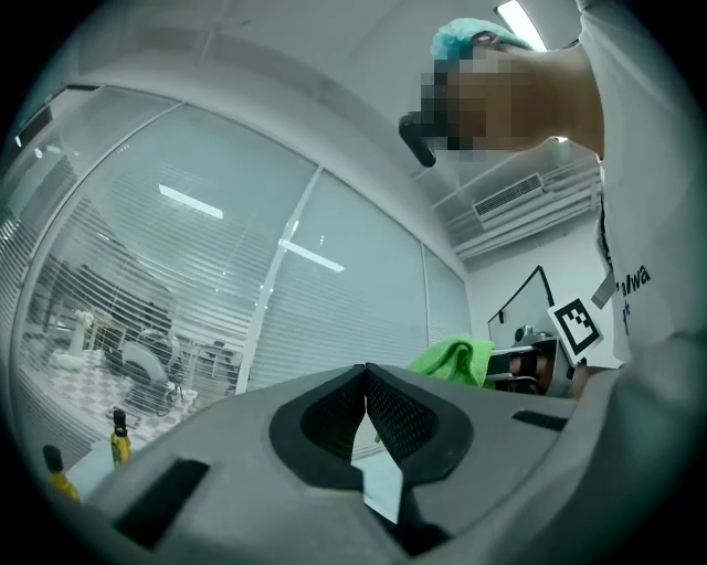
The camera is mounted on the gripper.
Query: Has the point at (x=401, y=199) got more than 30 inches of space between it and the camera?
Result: yep
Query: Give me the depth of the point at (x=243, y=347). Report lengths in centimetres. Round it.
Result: 49 centimetres
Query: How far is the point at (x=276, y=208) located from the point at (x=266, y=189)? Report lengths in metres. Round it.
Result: 0.12 metres
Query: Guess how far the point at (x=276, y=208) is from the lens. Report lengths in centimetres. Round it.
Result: 71 centimetres
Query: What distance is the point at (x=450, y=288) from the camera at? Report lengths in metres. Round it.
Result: 1.67 metres
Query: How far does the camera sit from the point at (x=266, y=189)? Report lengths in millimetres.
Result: 703 millimetres
